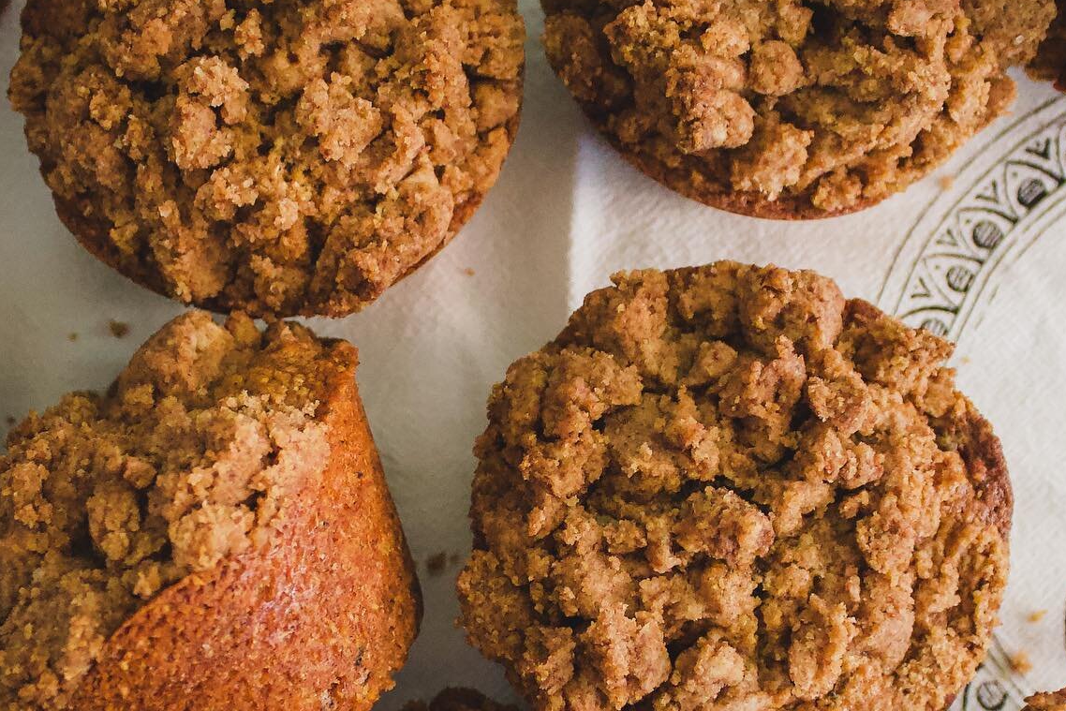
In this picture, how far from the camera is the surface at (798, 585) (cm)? approximately 26.0 cm
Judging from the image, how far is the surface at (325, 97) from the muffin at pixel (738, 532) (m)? approximately 0.078 m
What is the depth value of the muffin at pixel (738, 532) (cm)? approximately 25.8 cm
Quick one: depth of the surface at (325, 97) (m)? approximately 0.260 m
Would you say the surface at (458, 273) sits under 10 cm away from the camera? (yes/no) no
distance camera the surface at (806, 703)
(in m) approximately 0.264 m
